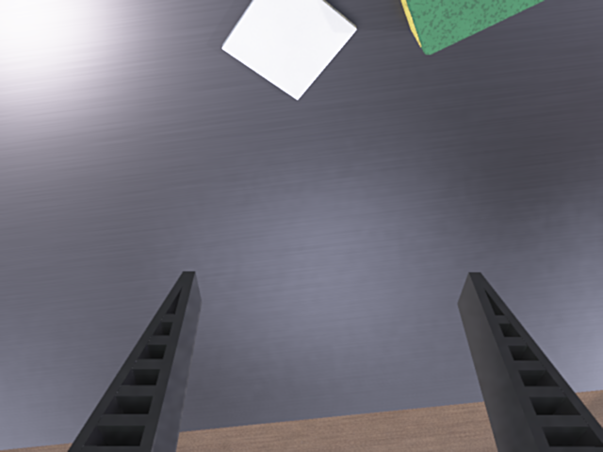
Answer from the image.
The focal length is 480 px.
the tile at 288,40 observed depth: 272 mm.
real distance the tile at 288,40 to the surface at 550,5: 150 mm.
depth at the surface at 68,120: 305 mm.
